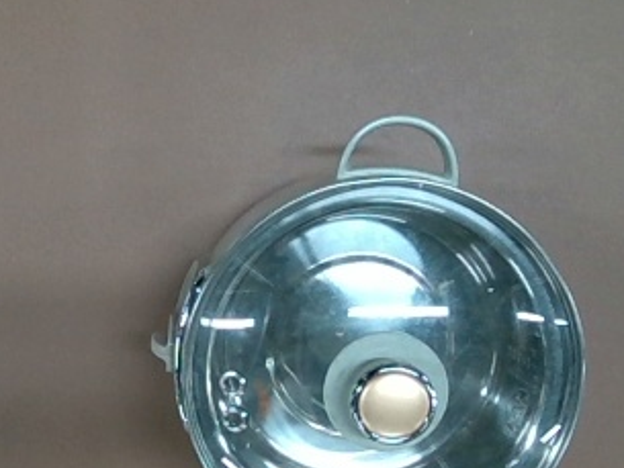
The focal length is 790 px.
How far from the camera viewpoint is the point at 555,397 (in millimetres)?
499

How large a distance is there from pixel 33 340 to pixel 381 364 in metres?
0.299

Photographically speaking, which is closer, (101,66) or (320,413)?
(320,413)

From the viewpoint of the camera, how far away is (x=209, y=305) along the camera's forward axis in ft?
1.553

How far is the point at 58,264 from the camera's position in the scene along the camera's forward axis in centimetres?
58.8

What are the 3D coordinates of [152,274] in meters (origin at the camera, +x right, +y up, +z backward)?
(-0.121, -0.031, -0.593)

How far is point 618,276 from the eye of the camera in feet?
2.025

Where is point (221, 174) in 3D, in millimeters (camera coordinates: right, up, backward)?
(-68, 43, -594)

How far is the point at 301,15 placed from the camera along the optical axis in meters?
0.593

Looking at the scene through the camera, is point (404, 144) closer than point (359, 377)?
No

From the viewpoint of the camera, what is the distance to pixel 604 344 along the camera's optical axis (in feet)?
2.031

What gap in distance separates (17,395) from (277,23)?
0.342 m

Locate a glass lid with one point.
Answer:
(381, 393)

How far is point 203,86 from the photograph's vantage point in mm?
590

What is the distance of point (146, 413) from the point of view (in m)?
0.598

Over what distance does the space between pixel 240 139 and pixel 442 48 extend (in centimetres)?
15.8

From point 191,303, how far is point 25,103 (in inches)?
8.61
